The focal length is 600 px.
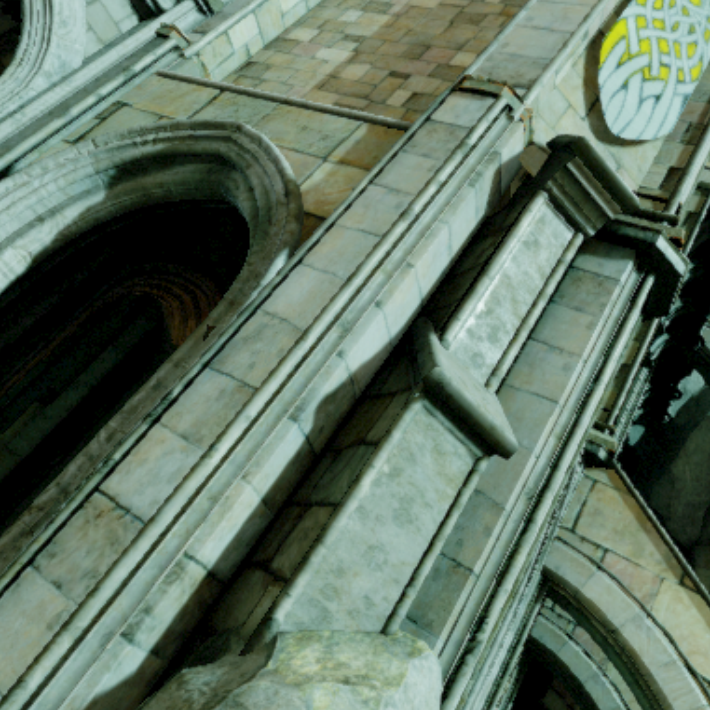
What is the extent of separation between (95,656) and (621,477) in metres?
7.42

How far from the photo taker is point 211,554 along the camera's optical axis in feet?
11.4

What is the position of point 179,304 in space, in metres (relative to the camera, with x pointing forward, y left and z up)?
(9.38, 2.68, 0.79)

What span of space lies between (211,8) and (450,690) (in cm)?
778

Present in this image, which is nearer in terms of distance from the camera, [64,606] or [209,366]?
[64,606]

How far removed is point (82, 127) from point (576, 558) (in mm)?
7949

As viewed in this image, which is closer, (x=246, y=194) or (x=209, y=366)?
(x=209, y=366)

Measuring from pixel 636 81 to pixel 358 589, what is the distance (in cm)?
593

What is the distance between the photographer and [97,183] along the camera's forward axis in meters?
6.01

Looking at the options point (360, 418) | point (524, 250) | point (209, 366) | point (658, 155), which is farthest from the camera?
point (658, 155)

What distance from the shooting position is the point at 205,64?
7282 mm

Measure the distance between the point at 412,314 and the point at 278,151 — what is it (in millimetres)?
1962

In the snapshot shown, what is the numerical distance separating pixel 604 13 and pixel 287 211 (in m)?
4.39

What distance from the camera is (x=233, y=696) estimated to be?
103 inches

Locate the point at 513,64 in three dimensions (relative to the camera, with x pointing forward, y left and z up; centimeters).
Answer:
(563, -155, 282)

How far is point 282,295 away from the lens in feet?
13.7

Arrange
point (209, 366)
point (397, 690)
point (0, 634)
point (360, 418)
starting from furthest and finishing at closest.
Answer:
point (360, 418) → point (209, 366) → point (0, 634) → point (397, 690)

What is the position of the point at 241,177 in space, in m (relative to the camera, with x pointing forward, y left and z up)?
(5.64, 1.06, 1.67)

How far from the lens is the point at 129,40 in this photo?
6.95 meters

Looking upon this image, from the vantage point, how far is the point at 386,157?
4.84m

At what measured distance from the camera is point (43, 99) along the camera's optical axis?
6435mm

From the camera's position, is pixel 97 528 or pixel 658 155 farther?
pixel 658 155

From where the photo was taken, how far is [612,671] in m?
10.7
